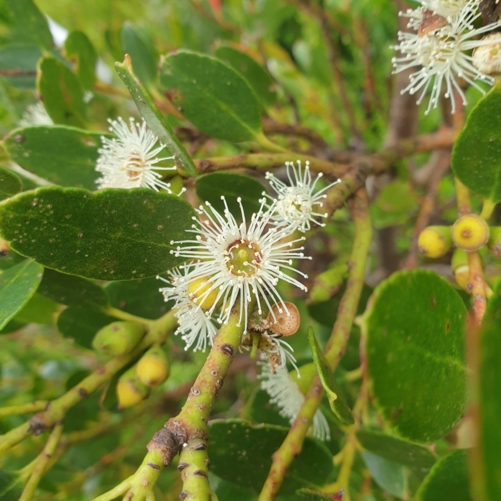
Relative to the camera, the green fruit capsule at (118,338) sits at a depth of 12.9 centimeters.
The camera is separated from the green leaf at (416,354) by 11.1 centimeters.
The depth of the white flower at (239,259) is 12.5 centimeters.
